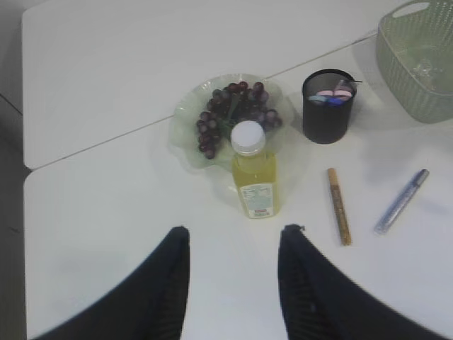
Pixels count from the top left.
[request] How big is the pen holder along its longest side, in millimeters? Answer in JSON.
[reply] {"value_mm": 126}
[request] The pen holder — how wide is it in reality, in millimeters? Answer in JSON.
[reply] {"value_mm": 73}
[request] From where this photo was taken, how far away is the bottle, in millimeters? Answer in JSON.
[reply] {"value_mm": 437}
